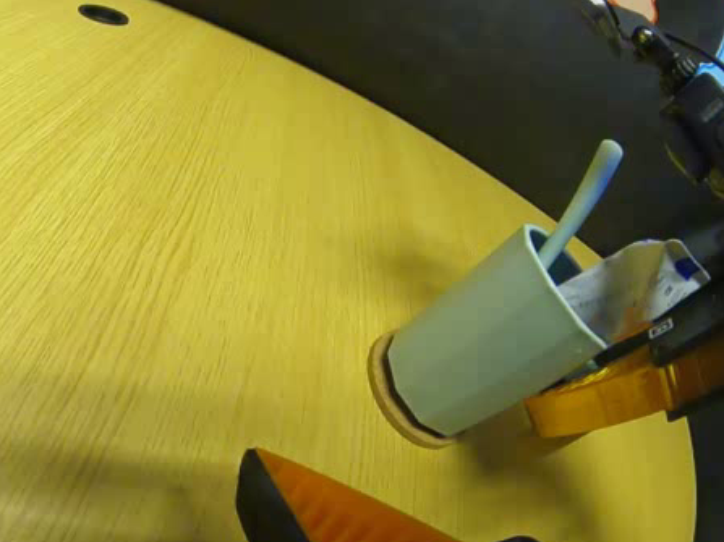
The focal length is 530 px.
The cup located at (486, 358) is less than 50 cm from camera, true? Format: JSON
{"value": true}
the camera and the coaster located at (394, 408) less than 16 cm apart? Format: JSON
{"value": false}
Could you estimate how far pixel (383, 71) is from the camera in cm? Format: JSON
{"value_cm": 61.4}
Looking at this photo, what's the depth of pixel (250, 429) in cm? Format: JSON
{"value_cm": 21.3}
